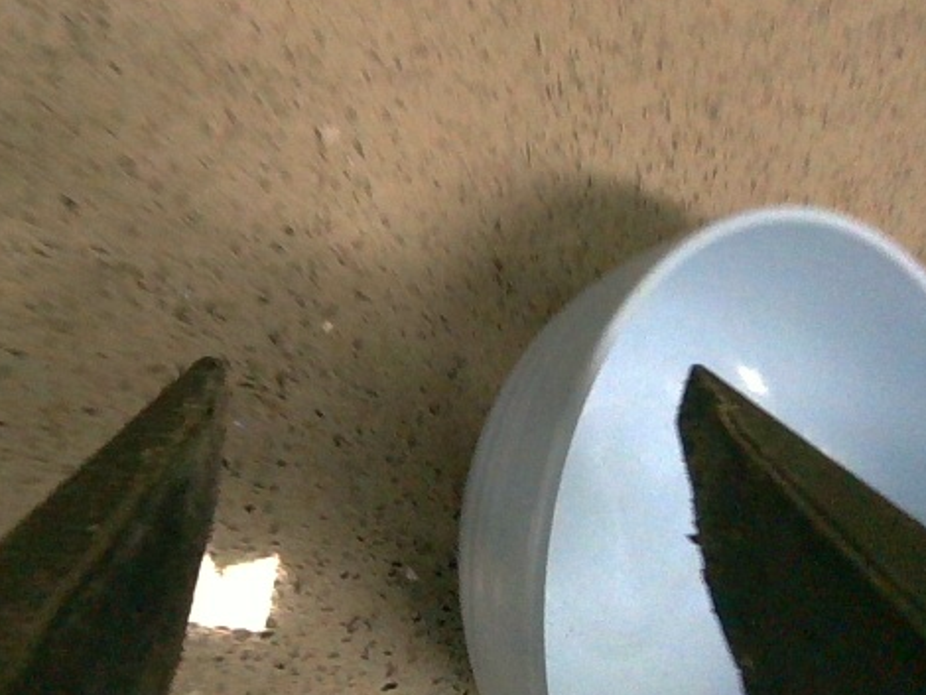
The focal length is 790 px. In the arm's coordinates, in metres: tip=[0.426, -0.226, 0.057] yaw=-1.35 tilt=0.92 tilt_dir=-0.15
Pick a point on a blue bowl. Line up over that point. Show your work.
Blue bowl: at (850, 369)
Where the gripper would land: (282, 424)
Gap right in the image ≈ 0.129 m
Gap up in the image ≈ 0.018 m
Image right, in the arm's axes = (cos(yaw), sin(yaw)) = (cos(-1.35), sin(-1.35)) = (0.219, -0.976)
Image up, in the arm's axes = (-sin(yaw), cos(yaw)) = (0.976, 0.219)
Move = gap right * image right + gap up * image up = 0.129 * (0.219, -0.976) + 0.018 * (0.976, 0.219) = (0.046, -0.122) m
Goal = tip + move = (0.426, -0.226) + (0.046, -0.122) = (0.472, -0.348) m
Length of the move = sqrt(0.046^2 + (-0.122)^2) = 0.130 m
Lined up already (within 0.02 m)? 0.130 >= 0.02, so no
